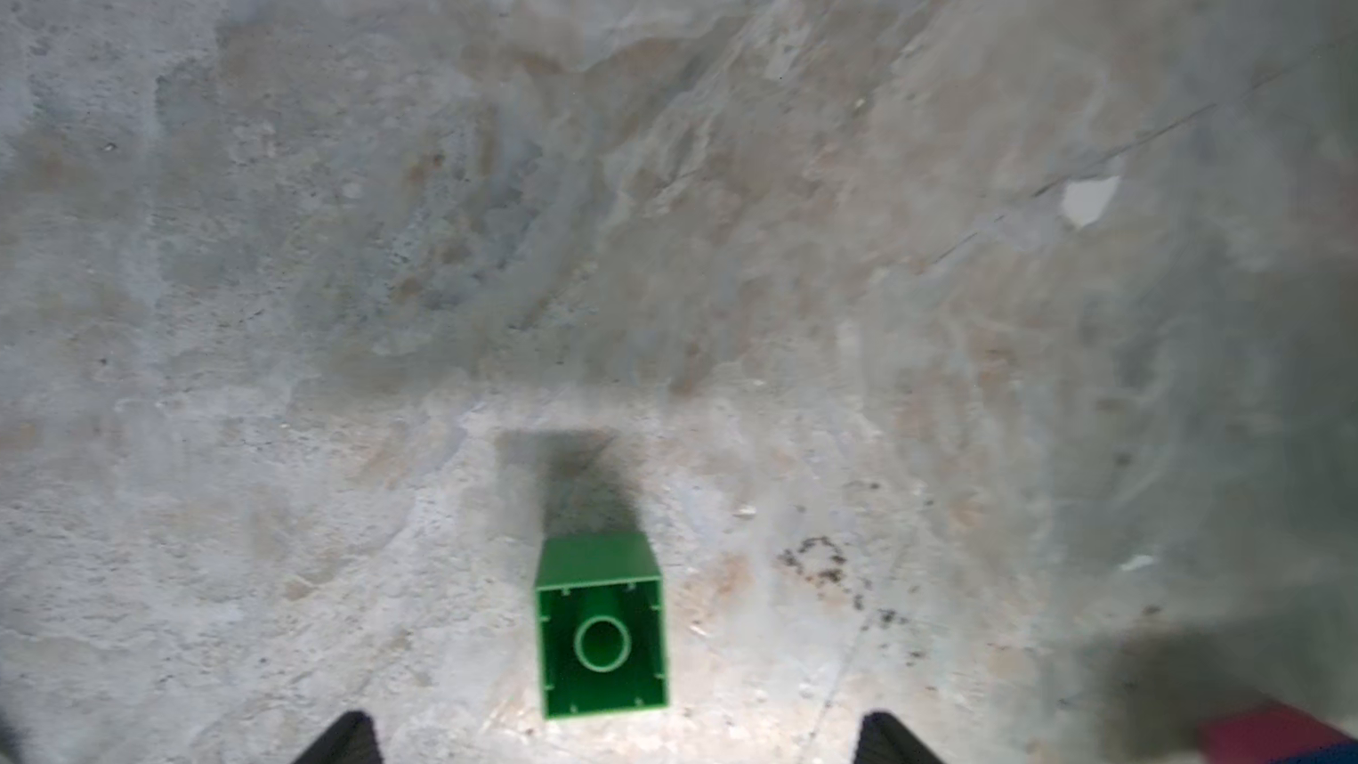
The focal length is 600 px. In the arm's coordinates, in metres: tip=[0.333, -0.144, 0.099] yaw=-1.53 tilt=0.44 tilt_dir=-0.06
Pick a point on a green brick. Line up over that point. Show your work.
Green brick: pixel (601, 581)
Going straight down, the gripper lands at: (606, 596)
Gap right in the picture ≈ -0.002 m
Gap up in the picture ≈ 0.005 m
Picture right, in the arm's axes = (cos(yaw), sin(yaw)) = (cos(-1.53), sin(-1.53)) = (0.041, -0.999)
Picture up, in the arm's axes = (-sin(yaw), cos(yaw)) = (0.999, 0.041)
Move = gap right · picture right + gap up · picture up = -0.002 · (0.041, -0.999) + 0.005 · (0.999, 0.041) = (0.005, 0.002) m
Goal = tip + move = (0.333, -0.144) + (0.005, 0.002) = (0.338, -0.142) m
Length of the move = √(0.005² + 0.002²) = 0.005 m
Lined up already (within 0.02 m)? 0.005 < 0.02, so yes
